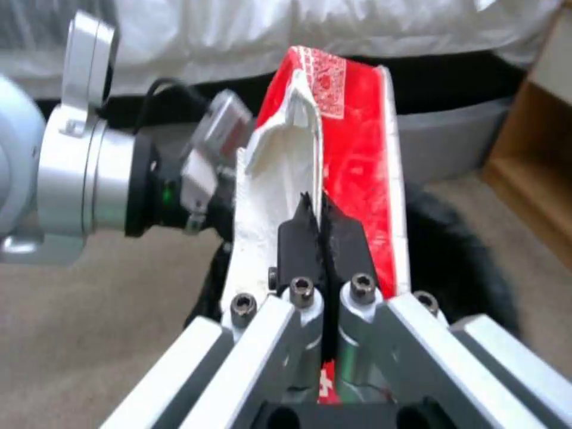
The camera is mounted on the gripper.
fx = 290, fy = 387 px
Along the camera's viewing axis, how much farther is the point at (202, 151) than the point at (97, 180)?
=> 3.8 cm
Compute the depth of the point at (22, 242) in camera coordinates.
=> 24.2 cm
The point at (61, 331) is how far from the camera?
=> 59.3 cm
Which one is less deep in the scene, the point at (114, 217) or the point at (143, 316)?
=> The point at (114, 217)
Is the camera more than 70 cm away from the point at (423, 176)?
=> Yep
